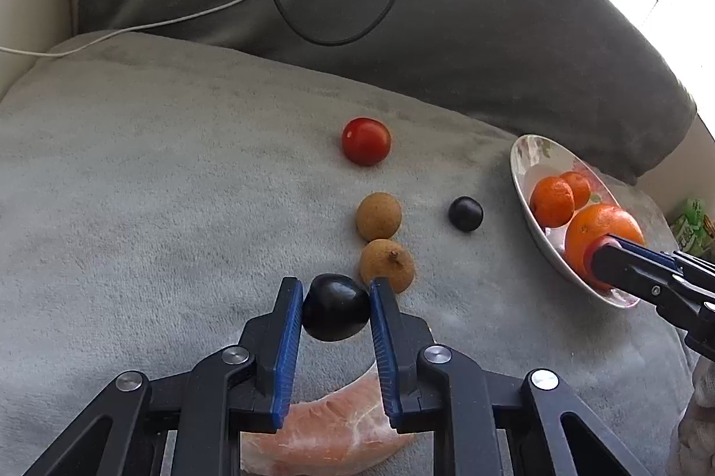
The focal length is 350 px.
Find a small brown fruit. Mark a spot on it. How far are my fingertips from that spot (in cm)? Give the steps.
Where the fingertips would meet: pixel (335, 288), depth ≈ 13.1 cm
Small brown fruit: pixel (389, 259), depth ≈ 16.4 cm
Forward = object depth - fingertip depth = 16.4 - 13.1 = 3.3 cm
Right of the fingertips ≈ 2.6 cm
Down from the fingertips ≈ -0.5 cm
Straight-line distance = √(forward² + right² + down²) = √(3.3² + 2.6² + (-0.5)²) = 4.2 cm
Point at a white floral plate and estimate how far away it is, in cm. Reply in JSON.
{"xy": [537, 158], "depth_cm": 28.6}
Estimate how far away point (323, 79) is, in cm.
28.1
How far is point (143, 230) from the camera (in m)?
0.150
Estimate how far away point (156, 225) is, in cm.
15.4
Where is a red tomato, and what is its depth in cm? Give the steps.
Pixel: (367, 139)
Edges: (341, 141), (391, 141)
Size in pixels = 391 - 341 = 50 px
Real size ≈ 3.3 cm
Distance from the camera = focal length × real size / size in pixels = 350 × 3.3 / 50 = 23.1 cm
